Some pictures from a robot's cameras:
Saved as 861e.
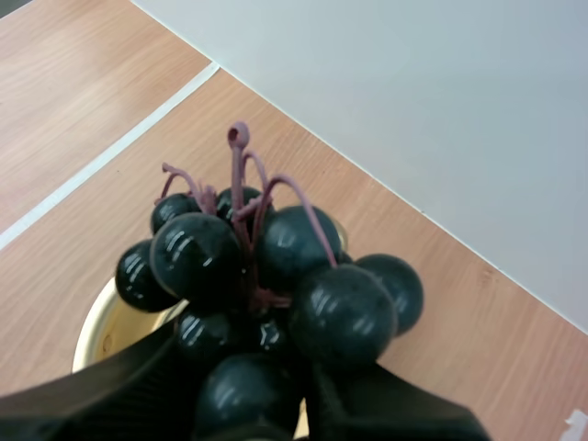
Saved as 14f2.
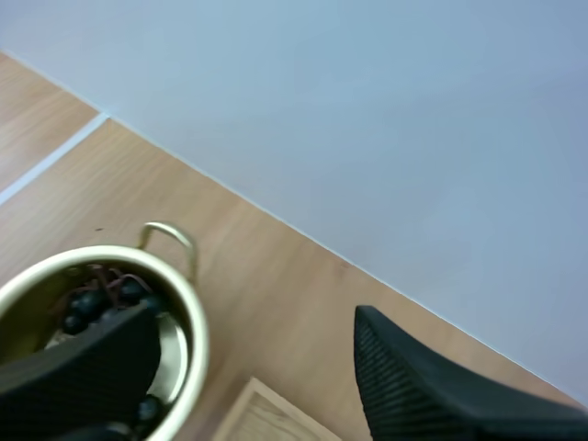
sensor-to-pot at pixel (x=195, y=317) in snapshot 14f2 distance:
26.4 cm
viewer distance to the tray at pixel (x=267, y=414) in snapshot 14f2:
29.7 cm
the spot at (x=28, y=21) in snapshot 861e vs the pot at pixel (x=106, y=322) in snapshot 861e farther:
The spot at (x=28, y=21) in snapshot 861e
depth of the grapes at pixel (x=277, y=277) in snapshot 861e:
9.2 cm
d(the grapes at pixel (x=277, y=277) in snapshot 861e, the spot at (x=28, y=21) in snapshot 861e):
48.3 cm
